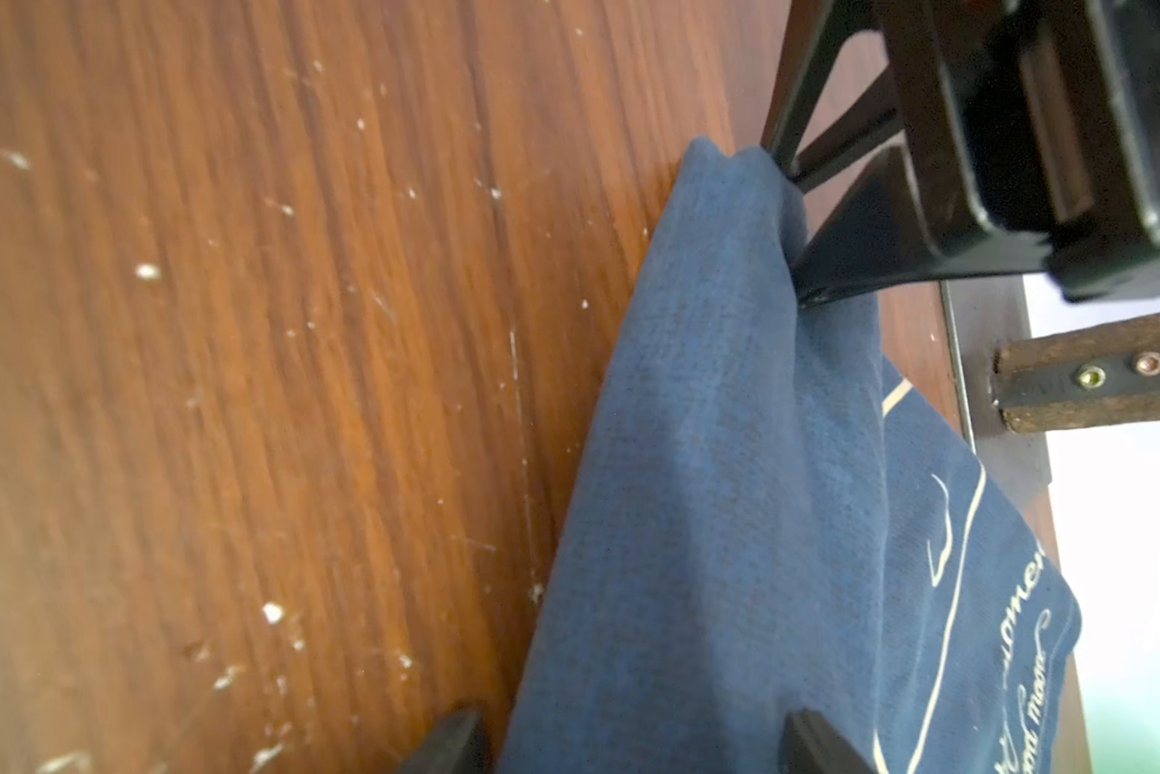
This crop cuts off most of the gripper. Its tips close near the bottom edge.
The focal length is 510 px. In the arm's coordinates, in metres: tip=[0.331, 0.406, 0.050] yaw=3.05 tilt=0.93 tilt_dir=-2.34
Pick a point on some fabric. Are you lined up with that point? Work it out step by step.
Fabric: pixel (903, 573)
Where the gripper would land if lowered vertically: (599, 741)
Gap right in the picture ≈ 0.138 m
Gap up in the picture ≈ 0.030 m
Picture right, in the arm's axes = (cos(yaw), sin(yaw)) = (cos(3.05), sin(3.05)) = (-0.996, 0.091)
Picture up, in the arm's axes = (-sin(yaw), cos(yaw)) = (-0.091, -0.996)
Move = gap right · picture right + gap up · picture up = 0.138 · (-0.996, 0.091) + 0.030 · (-0.091, -0.996) = (-0.140, -0.017) m
New position = tip + move = (0.331, 0.406) + (-0.140, -0.017) = (0.191, 0.389) m
Length of the move = √((-0.140)² + (-0.017)²) = 0.141 m
Lined up (within 0.02 m)? 0.141 ≥ 0.02, so no
